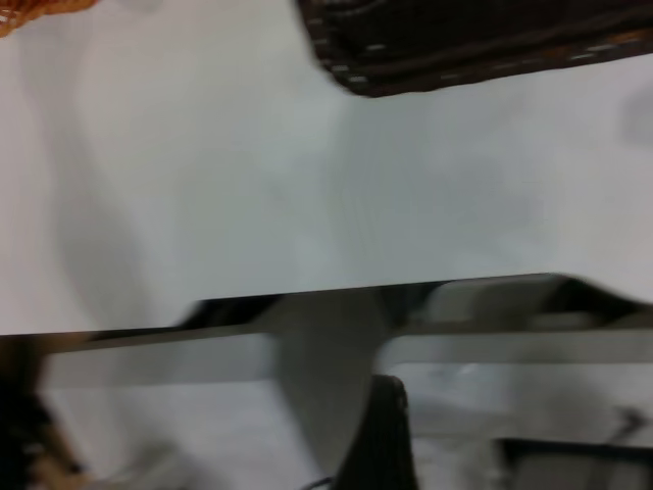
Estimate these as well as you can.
Prompt: Which is closer to the camera if you compare pixel (142, 334) and pixel (464, 118)? Tell me briefly.
Response: Pixel (464, 118), it seems.

Prompt: please estimate depth for pixel (610, 206)
(in cm) Tell me briefly.
Response: Approximately 35.7 cm.

Prompt: distance pixel (610, 206) and pixel (151, 232)
(in cm) Answer in a sentence.
Response: That's roughly 40.7 cm.

